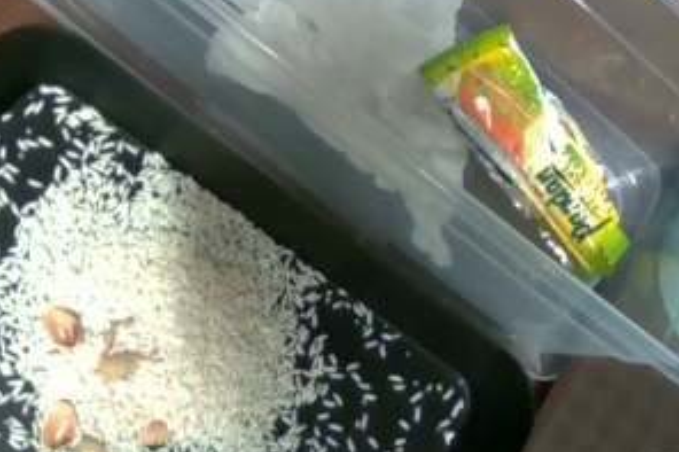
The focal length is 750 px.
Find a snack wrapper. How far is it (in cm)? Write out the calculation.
Position in the image: (510, 118)
Opposite edges: (462, 46), (613, 265)
Size in pixels = √((613 - 462)² + (265 - 46)²) = 266 px
Actual size ≈ 13.3 cm
Distance = focal length × actual size / size in pixels = 750 × 13.3 / 266 = 37.5 cm
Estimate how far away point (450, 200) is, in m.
0.267
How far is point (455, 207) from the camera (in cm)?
26.9
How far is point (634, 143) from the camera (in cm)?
38.9
